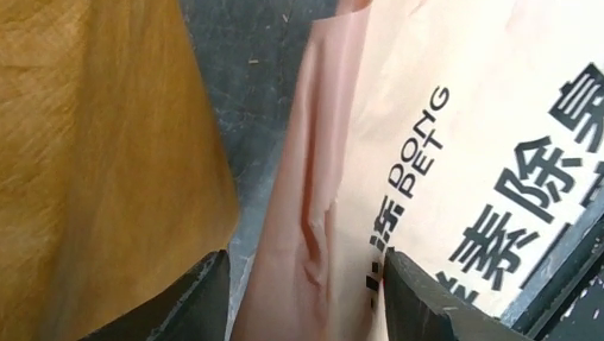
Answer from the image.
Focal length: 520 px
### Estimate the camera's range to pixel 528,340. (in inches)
3.3 inches

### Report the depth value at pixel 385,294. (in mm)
134 millimeters

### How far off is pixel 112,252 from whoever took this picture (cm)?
14.8 centimeters

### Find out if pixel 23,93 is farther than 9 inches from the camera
no

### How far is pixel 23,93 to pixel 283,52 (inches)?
10.4 inches

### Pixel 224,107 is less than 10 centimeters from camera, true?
no

